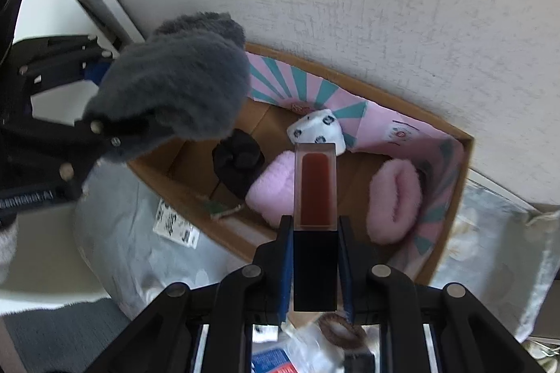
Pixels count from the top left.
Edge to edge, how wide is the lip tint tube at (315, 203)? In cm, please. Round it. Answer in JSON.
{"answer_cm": 2}
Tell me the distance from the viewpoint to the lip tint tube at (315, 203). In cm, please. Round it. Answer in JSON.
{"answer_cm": 11}
